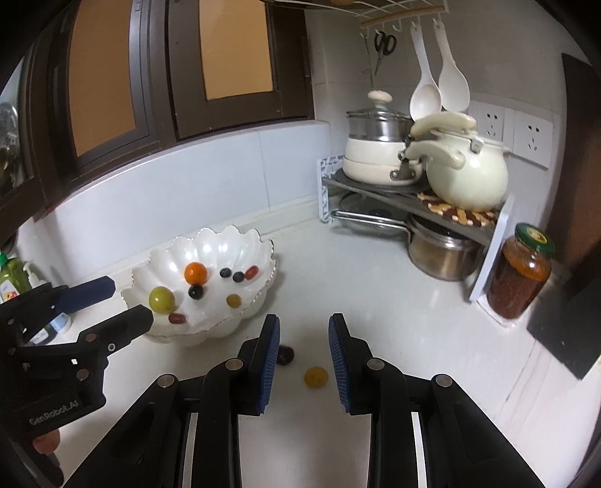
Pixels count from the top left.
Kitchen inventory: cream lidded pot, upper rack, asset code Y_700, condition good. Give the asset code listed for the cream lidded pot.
The asset code listed for the cream lidded pot is Y_700.
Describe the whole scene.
A black gripper reaches over a white kitchen counter where a white scalloped bowl holds several small, colourful, fruit-like items, with two more lying on the counter. A small rack on the right holds pots and pans beside a jar, and white utensils and scissors hang above. Dark-framed cabinets are mounted on the wall at the upper left.
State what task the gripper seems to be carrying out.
It seems to be moving small fruit-like items between the counter and the bowl.
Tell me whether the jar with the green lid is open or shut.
The jar is shut, with its lid on.
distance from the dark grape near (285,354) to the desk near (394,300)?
19.5 cm
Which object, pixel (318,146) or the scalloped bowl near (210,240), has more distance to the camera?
pixel (318,146)
